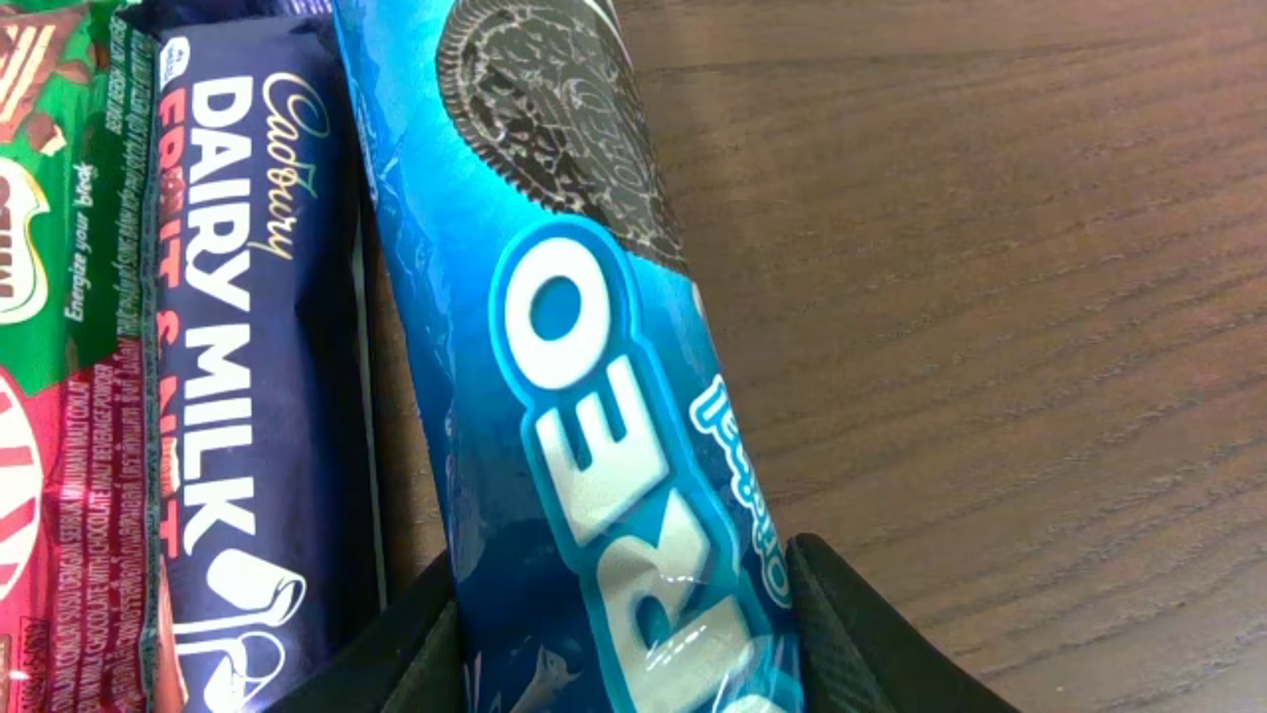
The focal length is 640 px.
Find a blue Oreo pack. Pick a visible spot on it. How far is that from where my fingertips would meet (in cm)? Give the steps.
Where the fingertips would meet: pixel (626, 588), depth ≈ 9.5 cm
Blue Oreo pack: pixel (622, 571), depth ≈ 7.1 cm
Ahead = object depth − fingertip depth = 7.1 − 9.5 = -2.4 cm
Right of the fingertips ≈ 0.0 cm
Down from the fingertips ≈ -1.1 cm
Distance = √(ahead² + right² + down²) = √((-2.4)² + 0.0² + (-1.1)²) = 2.6 cm
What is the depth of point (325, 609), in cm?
8.9
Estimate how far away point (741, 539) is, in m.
0.074
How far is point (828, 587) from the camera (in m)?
0.076
